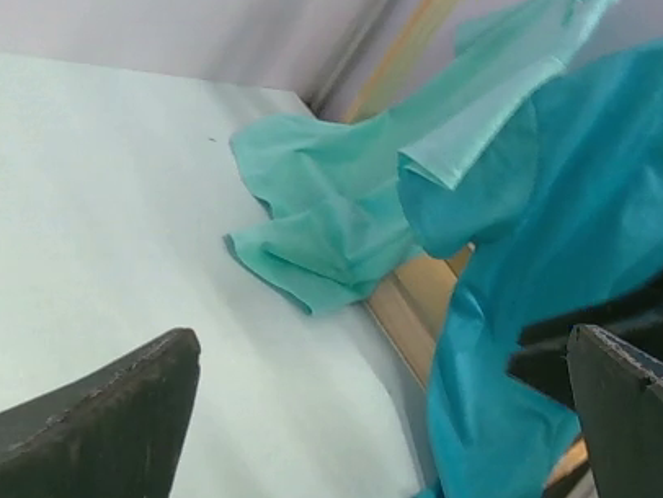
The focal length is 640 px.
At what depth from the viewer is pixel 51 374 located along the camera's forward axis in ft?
1.644

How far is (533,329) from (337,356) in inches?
12.76

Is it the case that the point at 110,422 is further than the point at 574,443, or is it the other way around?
the point at 574,443

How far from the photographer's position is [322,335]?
2.284 ft

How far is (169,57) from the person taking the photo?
2.908ft

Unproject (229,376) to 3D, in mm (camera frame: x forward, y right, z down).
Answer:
(590, -92, 117)

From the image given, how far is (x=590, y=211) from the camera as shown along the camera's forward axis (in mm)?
577

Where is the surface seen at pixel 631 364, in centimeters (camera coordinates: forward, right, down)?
(11.1, 5.5, 2.1)

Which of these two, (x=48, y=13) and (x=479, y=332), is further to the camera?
(x=48, y=13)

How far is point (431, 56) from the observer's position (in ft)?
3.299

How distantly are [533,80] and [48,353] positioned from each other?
446mm

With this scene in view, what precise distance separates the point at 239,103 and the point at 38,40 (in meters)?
0.280

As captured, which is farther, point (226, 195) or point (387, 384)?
point (226, 195)

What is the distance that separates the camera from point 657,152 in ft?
1.811

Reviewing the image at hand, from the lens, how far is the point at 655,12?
74.2 centimetres

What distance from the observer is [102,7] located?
2.536 ft

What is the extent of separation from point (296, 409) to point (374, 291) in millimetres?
211
